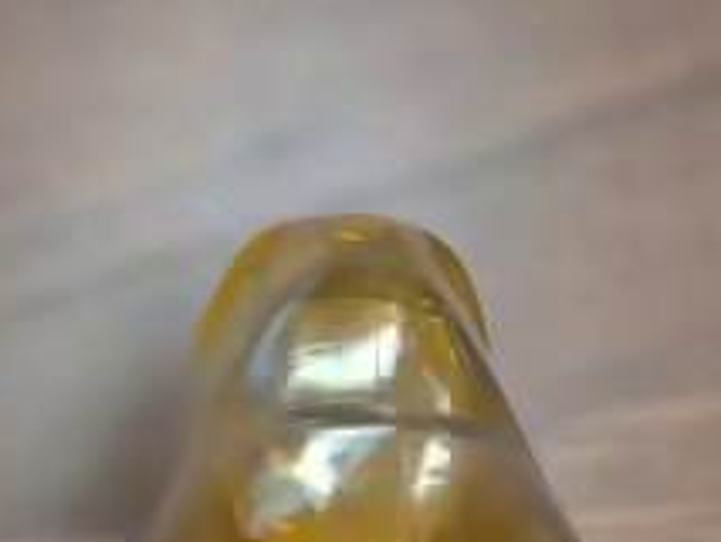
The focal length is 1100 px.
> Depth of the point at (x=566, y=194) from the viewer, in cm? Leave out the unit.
39.9
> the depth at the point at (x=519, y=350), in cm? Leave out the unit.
39.2
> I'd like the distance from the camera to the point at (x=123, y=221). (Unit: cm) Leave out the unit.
37.8
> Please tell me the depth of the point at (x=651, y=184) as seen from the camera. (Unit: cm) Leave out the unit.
40.4
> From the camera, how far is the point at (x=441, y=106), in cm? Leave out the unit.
39.6
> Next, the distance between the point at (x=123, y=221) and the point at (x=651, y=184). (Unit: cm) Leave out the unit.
18.8
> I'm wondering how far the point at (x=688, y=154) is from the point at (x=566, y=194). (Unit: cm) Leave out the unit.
4.8
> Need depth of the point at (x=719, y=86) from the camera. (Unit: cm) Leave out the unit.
41.0
